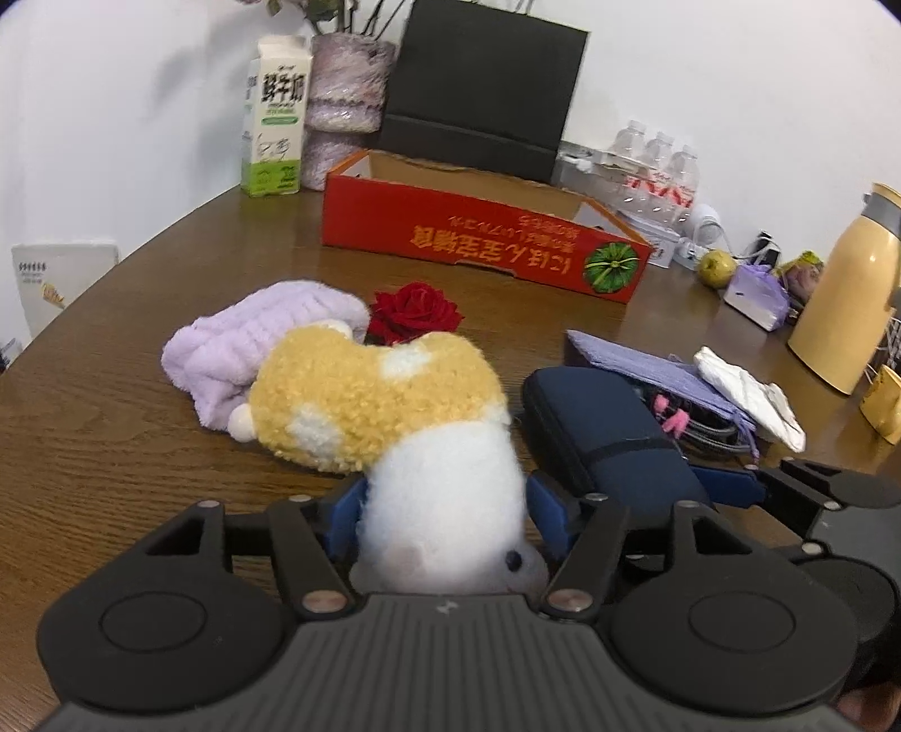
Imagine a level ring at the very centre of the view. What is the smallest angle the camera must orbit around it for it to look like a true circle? Around 56 degrees
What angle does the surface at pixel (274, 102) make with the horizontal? Around 89 degrees
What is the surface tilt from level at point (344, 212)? Around 87 degrees
